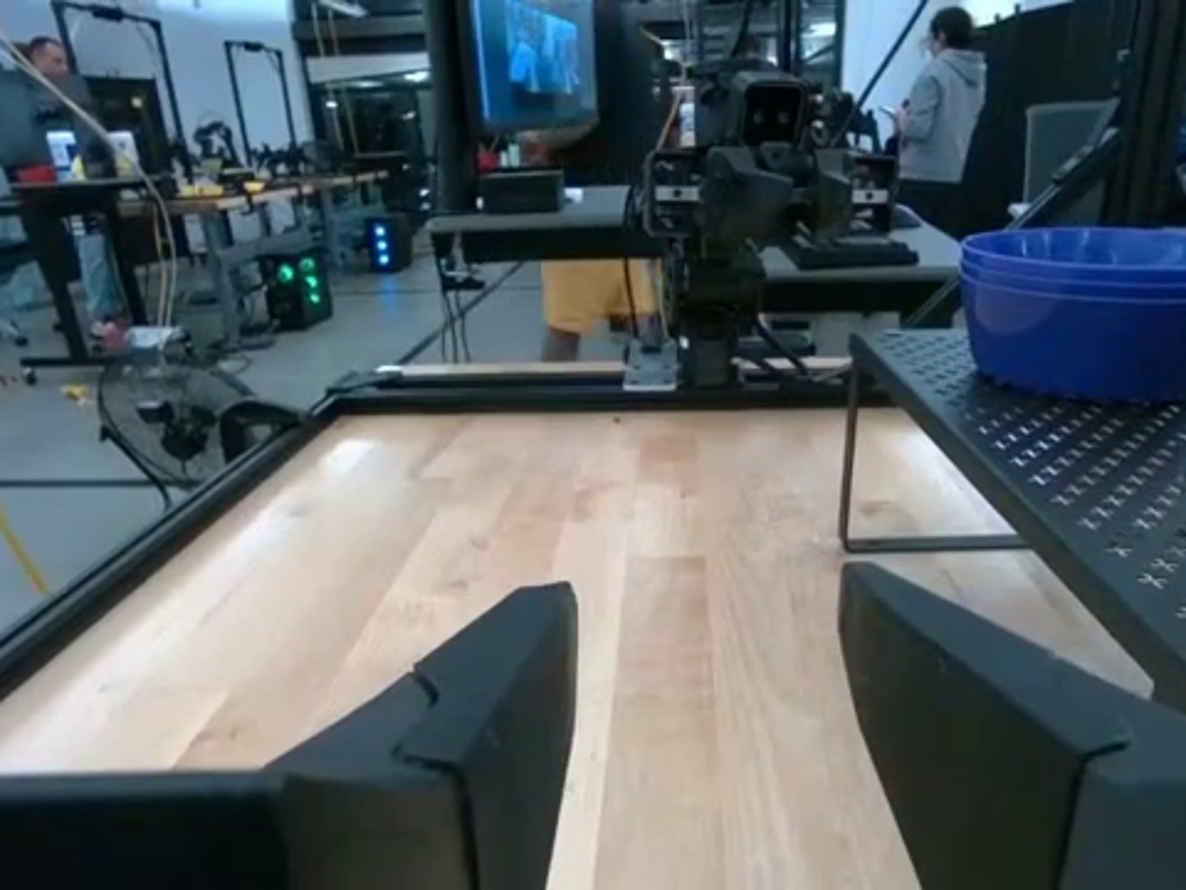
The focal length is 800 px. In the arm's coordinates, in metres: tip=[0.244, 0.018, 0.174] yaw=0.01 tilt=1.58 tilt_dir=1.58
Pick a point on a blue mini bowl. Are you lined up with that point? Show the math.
Blue mini bowl: at (1046, 285)
Spot straight below the gripper: below the image
Offset right in the image ~ 0.161 m
Offset up in the image ~ 0.230 m
Image right, in the arm's axes = (cos(yaw), sin(yaw)) = (cos(0.01), sin(0.01)) = (1.000, 0.010)
Image up, in the arm's axes = (-sin(yaw), cos(yaw)) = (-0.010, 1.000)
Move = offset right * image right + offset up * image up = 0.161 * (1.000, 0.010) + 0.230 * (-0.010, 1.000) = (0.159, 0.232) m
Target = tip + move = (0.244, 0.018) + (0.159, 0.232) = (0.403, 0.250) m
Distance to move = sqrt(0.159**2 + 0.232**2) = 0.281 m
Lined up (within 0.02 m)? 0.281 >= 0.02, so no
